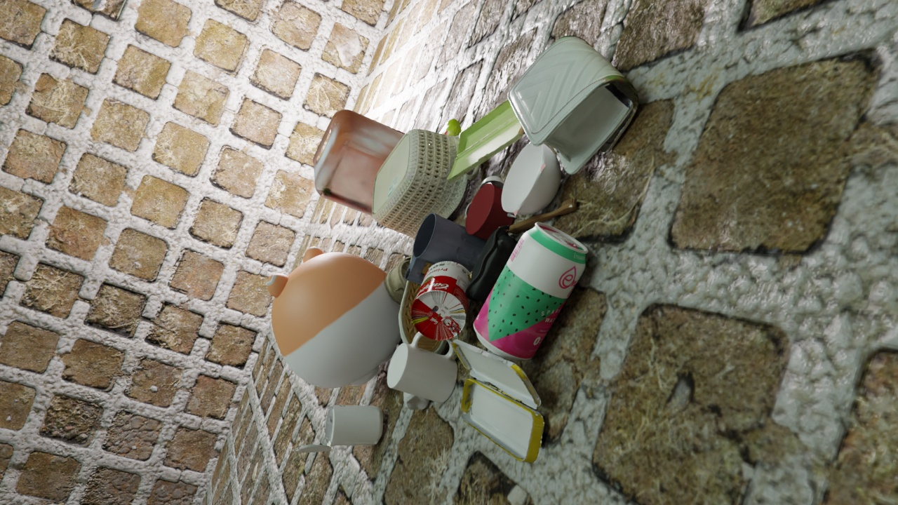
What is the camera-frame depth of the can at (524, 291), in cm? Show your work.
Edge pixels: (563, 231), (494, 354)
Real size across the line of sight: about 17.8 cm
Size in the image = sqrt((563 - 494)^2 + (354 - 231)^2) = 141 px
Focal length: about 640 px
Distance = focal length * real size / size in the image = 640 * 17.8 / 141 = 80.8 cm
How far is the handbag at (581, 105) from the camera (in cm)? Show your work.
Edge pixels: (529, 66), (614, 144)
Real size across the line of sight: about 16.1 cm
Size in the image = sqrt((614 - 529)^2 + (144 - 66)^2) = 115 px
Distance = focal length * real size / size in the image = 640 * 16.1 / 115 = 89.6 cm
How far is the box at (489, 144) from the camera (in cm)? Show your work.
Edge pixels: (447, 178), (521, 126)
Real size across the line of sight: about 16.6 cm
Size in the image = sqrt((521 - 447)^2 + (178 - 126)^2) = 90 px
Distance = focal length * real size / size in the image = 640 * 16.6 / 90 = 118.0 cm
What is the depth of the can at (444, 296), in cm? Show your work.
Edge pixels: (441, 261), (441, 341)
Real size across the line of sight: about 12.8 cm
Size in the image = 341 - 261 = 80 px
Distance = focal length * real size / size in the image = 640 * 12.8 / 80 = 102.4 cm
